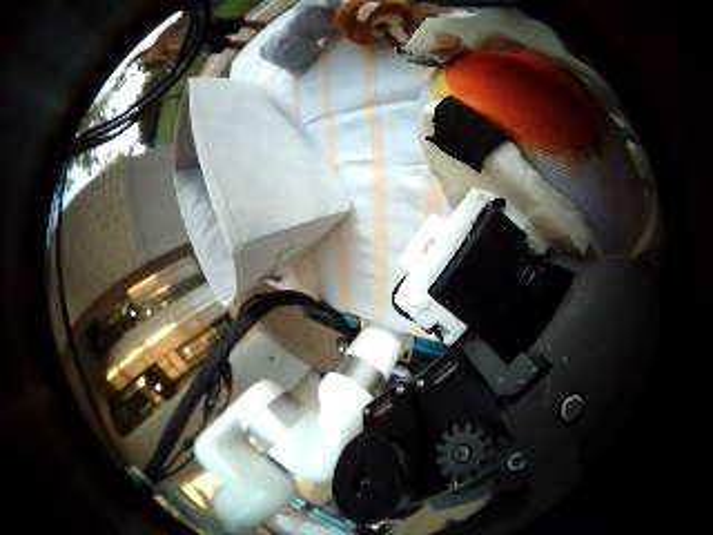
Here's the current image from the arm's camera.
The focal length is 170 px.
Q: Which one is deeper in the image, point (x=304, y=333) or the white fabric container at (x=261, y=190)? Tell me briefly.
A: Point (x=304, y=333) is further.
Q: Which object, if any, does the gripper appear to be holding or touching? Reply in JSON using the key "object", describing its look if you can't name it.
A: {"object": "unclear; a white and black item is right next to the gripper"}
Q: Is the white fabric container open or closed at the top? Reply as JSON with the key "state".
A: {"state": "open"}
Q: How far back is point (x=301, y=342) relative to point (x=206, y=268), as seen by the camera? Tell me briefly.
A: About 230.9 centimeters.
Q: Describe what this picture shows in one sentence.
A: A round fisheye view shows white and black robot parts with a small gear in front of a pale striped cloth, a white fabric container and an orange-and-white item, with a lit building interior off to the left.
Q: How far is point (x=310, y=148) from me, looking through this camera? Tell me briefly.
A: Around 19.9 centimeters.
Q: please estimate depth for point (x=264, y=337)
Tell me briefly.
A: It's about 372.7 centimeters away.
